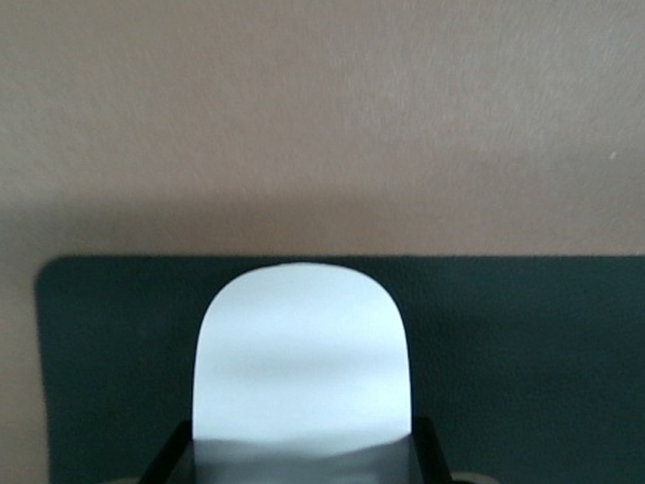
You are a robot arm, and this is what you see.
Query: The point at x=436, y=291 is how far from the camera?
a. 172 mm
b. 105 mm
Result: a
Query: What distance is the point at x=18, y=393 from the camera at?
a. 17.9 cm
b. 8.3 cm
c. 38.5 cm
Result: a
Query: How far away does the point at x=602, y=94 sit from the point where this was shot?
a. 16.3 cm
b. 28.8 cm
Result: a
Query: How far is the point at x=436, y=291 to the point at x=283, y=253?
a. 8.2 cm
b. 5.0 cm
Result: b
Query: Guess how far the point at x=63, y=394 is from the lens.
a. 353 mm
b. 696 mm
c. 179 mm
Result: c
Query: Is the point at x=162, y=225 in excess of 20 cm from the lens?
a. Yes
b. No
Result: b
